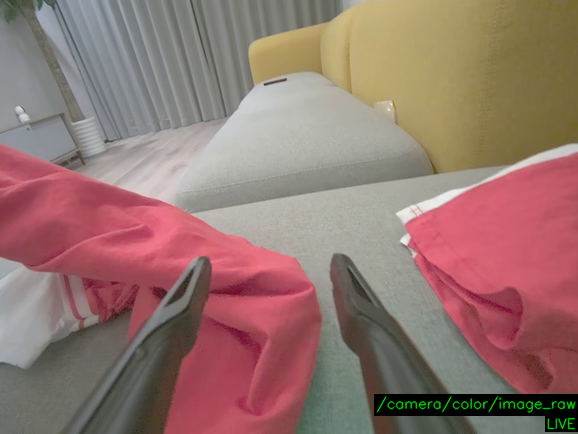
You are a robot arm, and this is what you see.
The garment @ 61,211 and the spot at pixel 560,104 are 66.7 centimeters apart.
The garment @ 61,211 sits 18.6 centimeters from the camera.
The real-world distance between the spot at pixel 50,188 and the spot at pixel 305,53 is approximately 276.4 centimeters.
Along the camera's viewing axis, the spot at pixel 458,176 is 39.8 centimeters out.
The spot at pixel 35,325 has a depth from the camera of 20.3 centimeters.
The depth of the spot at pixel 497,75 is 48.0 centimeters.
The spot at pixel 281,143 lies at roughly 69.6 centimeters from the camera.
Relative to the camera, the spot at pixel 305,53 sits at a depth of 259.2 centimeters.
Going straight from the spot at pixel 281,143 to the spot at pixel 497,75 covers 40.1 centimeters.
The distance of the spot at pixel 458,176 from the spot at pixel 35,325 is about 47.2 centimeters.
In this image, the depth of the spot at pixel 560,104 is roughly 48.6 centimeters.
